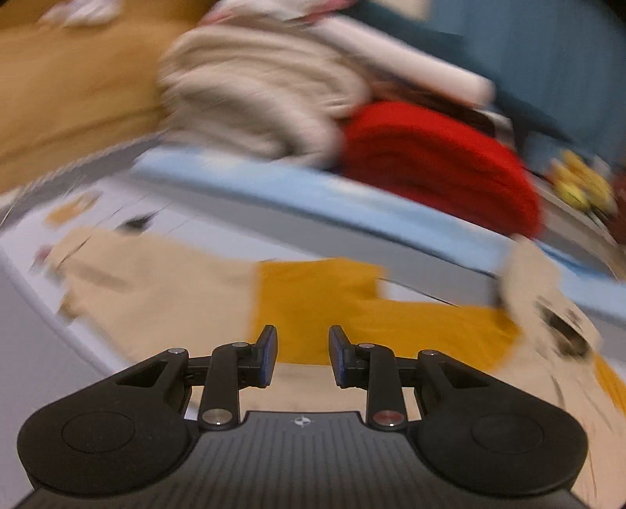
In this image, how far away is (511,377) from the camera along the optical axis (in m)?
0.300

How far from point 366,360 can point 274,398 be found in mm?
190

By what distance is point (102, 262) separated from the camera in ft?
1.107

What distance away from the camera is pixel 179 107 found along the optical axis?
743 millimetres

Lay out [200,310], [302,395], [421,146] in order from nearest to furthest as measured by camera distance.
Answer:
[302,395] < [200,310] < [421,146]

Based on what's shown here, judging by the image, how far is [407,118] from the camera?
59.1 cm

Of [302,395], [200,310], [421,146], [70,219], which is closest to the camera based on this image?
[302,395]

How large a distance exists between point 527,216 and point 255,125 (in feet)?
2.435

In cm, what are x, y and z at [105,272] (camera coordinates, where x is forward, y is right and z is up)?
(32.5, -26.8, -1.3)

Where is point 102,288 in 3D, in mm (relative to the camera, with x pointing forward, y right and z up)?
(312, -264, -34)

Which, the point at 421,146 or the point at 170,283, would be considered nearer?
the point at 170,283

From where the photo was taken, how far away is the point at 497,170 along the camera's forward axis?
1.790ft

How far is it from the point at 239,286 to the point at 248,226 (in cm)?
17.4

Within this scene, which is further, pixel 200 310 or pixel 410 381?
pixel 200 310

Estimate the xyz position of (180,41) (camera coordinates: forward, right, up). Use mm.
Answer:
(673, -400, 708)

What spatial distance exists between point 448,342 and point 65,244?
583 millimetres

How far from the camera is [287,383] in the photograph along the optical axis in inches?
10.61

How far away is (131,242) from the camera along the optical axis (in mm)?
381

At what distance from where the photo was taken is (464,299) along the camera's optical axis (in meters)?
0.461

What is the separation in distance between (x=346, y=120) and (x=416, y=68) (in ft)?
0.807

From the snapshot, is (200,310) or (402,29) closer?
(200,310)

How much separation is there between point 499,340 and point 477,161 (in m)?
0.410

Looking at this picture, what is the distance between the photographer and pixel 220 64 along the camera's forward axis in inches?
26.70
